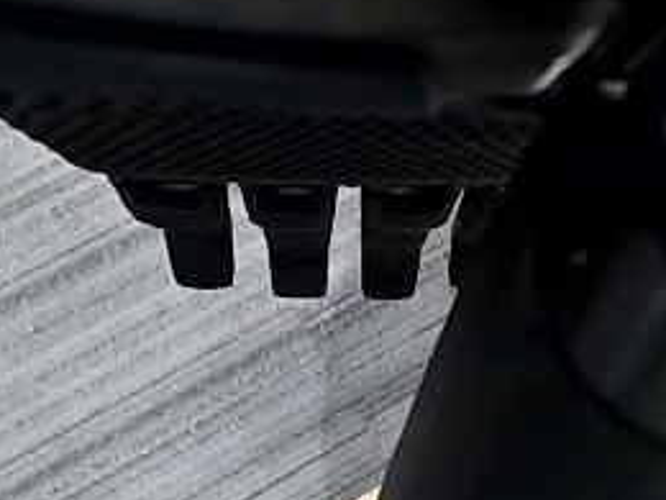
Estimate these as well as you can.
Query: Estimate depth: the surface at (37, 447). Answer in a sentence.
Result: Along the camera's viewing axis, the surface at (37, 447) is 61.8 centimetres out.
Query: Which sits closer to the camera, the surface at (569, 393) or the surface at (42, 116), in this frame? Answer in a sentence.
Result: Measured from the camera, the closer of the surface at (569, 393) and the surface at (42, 116) is the surface at (569, 393).
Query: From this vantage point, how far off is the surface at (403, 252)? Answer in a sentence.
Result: From the look of it, the surface at (403, 252) is 14.3 centimetres from the camera.
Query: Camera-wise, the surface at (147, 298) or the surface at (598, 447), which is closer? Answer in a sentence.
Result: Depth-wise, of the surface at (147, 298) and the surface at (598, 447), the nearer is the surface at (598, 447).
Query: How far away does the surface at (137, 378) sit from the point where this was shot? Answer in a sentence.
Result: From the lens, the surface at (137, 378) is about 63.9 centimetres away.
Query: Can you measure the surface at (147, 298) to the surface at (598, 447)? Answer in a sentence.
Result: The Euclidean distance from the surface at (147, 298) to the surface at (598, 447) measures 64.2 centimetres.
